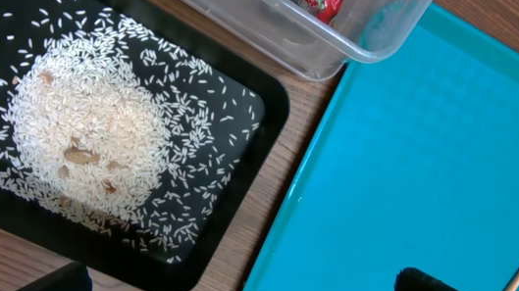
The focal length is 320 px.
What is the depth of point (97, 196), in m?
0.258
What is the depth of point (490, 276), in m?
0.323
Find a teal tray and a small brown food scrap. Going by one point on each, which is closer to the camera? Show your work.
Teal tray: pixel (423, 192), depth ≈ 30.1 cm
Small brown food scrap: pixel (78, 156), depth ≈ 25.2 cm
Depths: 25.2 < 30.1
Answer: small brown food scrap
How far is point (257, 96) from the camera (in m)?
0.267
